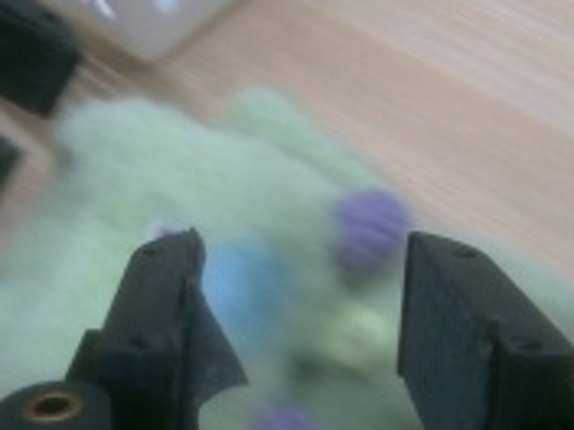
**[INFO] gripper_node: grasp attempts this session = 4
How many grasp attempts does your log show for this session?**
4 attempts

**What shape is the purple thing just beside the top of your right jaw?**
It looks round, like a small ball.

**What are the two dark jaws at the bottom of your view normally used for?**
Gripping and picking things up

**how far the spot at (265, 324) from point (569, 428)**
54 millimeters

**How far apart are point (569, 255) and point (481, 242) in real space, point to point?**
20 millimeters

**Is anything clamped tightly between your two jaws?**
No, the jaws are apart

